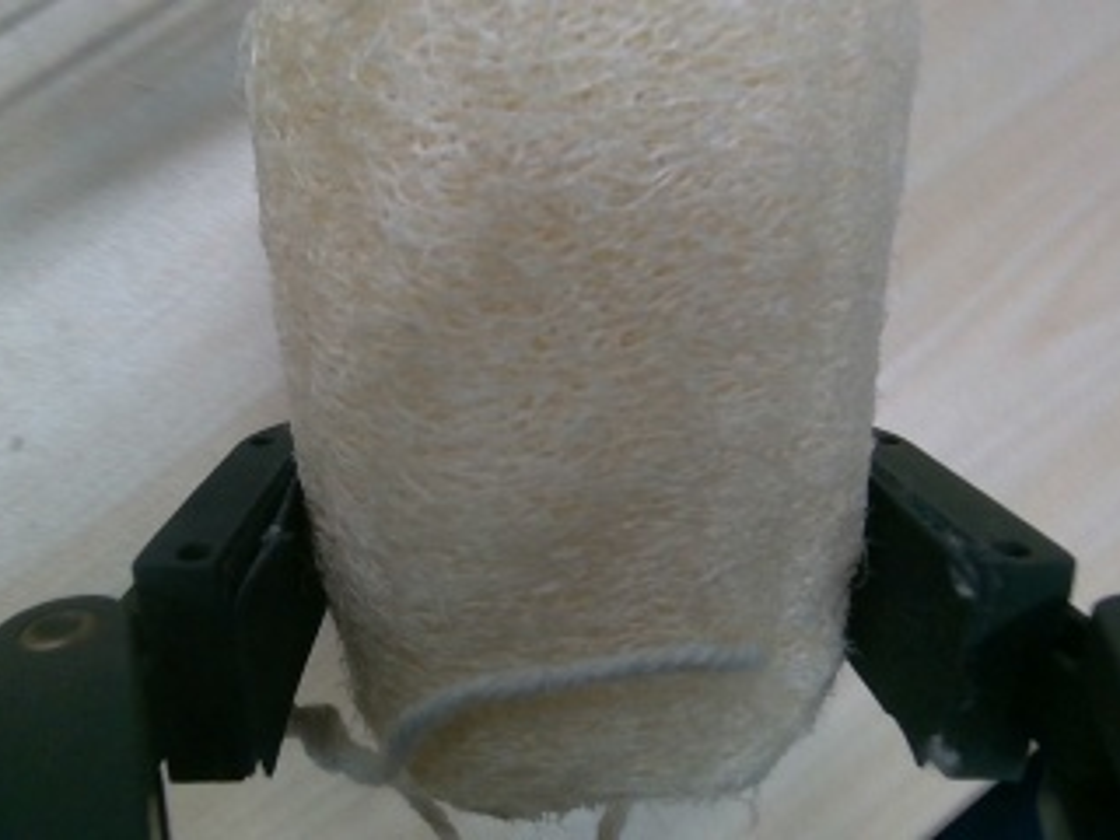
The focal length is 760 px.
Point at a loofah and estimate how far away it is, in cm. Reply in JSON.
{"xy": [579, 183], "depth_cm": 5.1}
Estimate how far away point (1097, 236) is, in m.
0.138
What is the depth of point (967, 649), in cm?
6.6
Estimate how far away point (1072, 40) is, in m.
0.132
